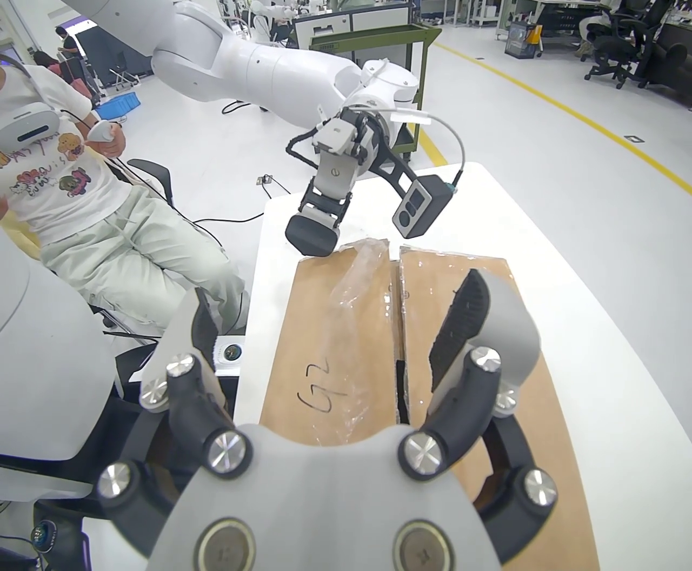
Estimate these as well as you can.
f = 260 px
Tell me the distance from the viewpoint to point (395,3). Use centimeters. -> 135.0 cm.
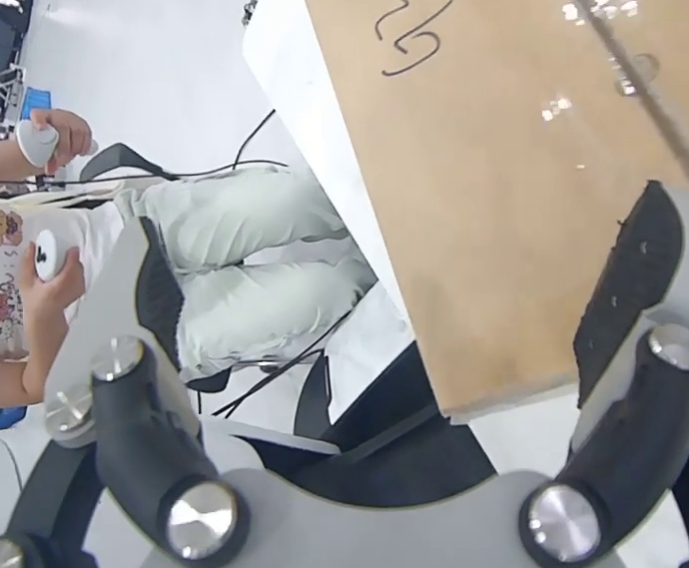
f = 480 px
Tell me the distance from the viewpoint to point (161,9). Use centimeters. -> 262.2 cm.
